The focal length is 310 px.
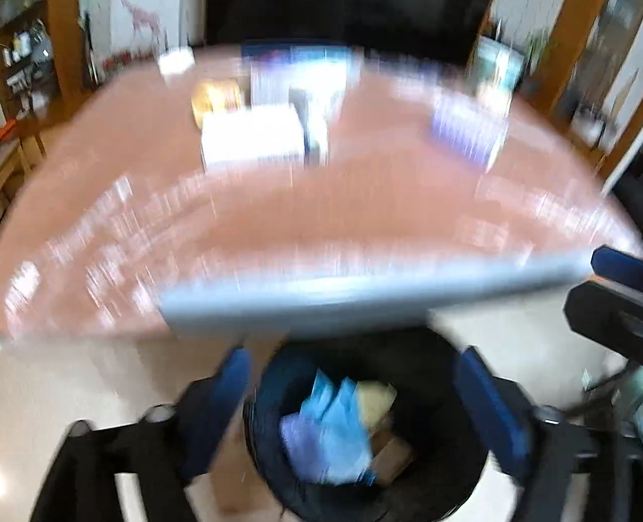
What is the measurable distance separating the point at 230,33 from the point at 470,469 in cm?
144.4

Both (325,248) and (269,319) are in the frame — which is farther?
(325,248)

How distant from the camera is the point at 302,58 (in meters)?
0.309

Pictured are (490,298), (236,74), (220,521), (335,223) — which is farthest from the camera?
(220,521)

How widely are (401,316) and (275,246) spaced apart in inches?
2.99

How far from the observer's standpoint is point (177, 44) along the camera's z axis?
1.170 m

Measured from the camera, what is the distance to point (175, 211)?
0.176 m

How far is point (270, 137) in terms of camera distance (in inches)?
8.15

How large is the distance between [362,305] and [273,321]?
0.132 ft

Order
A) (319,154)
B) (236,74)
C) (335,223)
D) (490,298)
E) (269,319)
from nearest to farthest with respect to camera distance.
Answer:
(269,319), (490,298), (335,223), (319,154), (236,74)

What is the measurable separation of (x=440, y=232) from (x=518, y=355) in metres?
0.874

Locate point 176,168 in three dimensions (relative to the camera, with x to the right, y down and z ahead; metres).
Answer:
(-0.107, -0.067, 0.202)

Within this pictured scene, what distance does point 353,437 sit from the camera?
0.310m

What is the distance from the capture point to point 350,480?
0.284 meters

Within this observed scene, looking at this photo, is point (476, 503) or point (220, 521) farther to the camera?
point (476, 503)

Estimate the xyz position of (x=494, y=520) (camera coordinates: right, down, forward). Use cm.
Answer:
(43.0, 67.7, 49.8)

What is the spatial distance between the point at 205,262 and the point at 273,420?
0.195m

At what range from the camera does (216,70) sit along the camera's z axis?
1.082 ft

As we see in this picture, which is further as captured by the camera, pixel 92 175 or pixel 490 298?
pixel 92 175

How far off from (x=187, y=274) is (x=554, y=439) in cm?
16.9

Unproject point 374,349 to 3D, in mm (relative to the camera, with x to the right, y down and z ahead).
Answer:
(63, 108, 365)

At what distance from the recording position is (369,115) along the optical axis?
27.7 centimetres

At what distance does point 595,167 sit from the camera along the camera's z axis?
1505 millimetres
